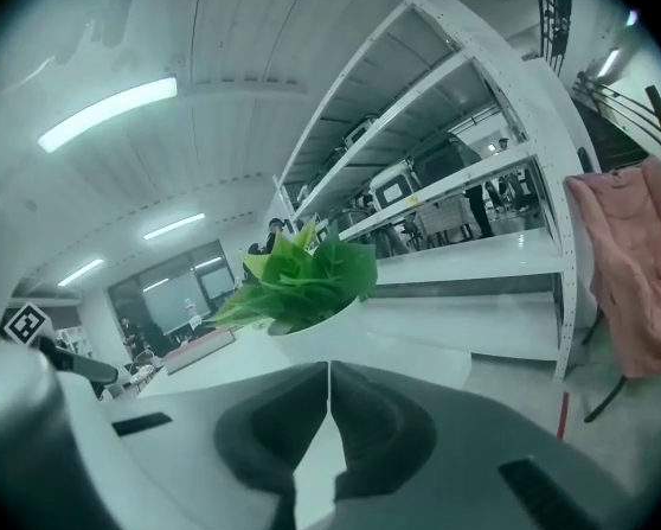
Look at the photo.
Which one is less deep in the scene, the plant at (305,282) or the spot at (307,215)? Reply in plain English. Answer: Comparing how far the plant at (305,282) and the spot at (307,215) are from the camera, the nearer is the plant at (305,282).
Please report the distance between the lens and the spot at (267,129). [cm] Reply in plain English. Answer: From where the picture was taken, the spot at (267,129) is about 208.1cm away.
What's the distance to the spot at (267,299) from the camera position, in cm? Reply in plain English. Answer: In this image, the depth of the spot at (267,299) is roughly 15.2cm.
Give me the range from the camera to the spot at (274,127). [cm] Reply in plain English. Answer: From the lens, the spot at (274,127) is about 208.8cm away.
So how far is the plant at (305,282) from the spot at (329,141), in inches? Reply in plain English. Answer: The Euclidean distance from the plant at (305,282) to the spot at (329,141) measures 66.1in.
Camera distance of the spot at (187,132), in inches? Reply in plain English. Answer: The camera sees the spot at (187,132) at a depth of 56.7in.
